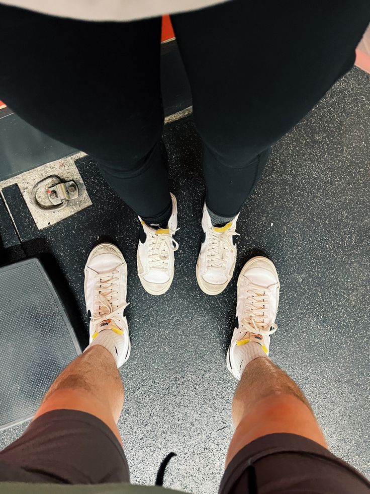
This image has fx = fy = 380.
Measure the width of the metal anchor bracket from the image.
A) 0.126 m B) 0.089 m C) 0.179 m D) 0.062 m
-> B)
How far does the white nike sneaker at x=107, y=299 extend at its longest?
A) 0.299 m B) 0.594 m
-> A)
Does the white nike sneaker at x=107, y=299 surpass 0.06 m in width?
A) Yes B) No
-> A)
